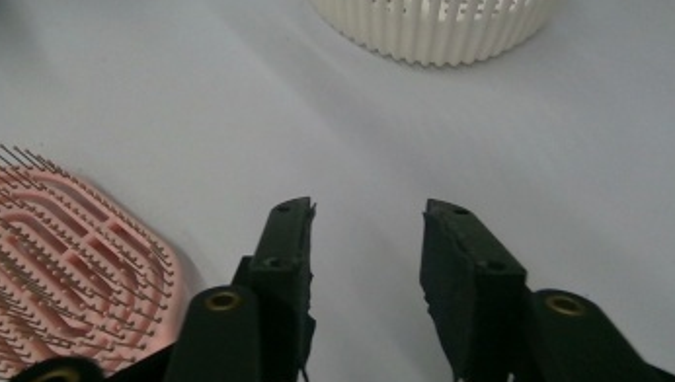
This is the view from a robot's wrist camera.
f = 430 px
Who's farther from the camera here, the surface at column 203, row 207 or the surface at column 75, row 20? It's the surface at column 75, row 20.
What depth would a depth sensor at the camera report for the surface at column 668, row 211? It's about 0.174 m away.
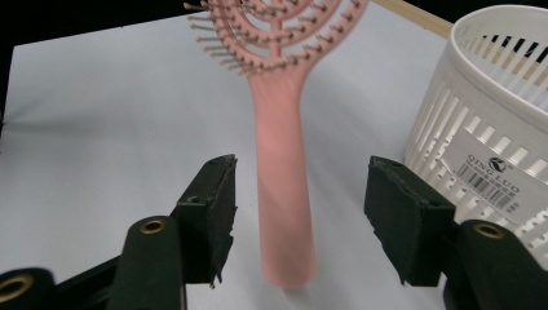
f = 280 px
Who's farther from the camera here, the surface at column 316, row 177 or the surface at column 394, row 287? It's the surface at column 316, row 177.
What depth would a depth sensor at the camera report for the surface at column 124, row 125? It's about 0.263 m away.
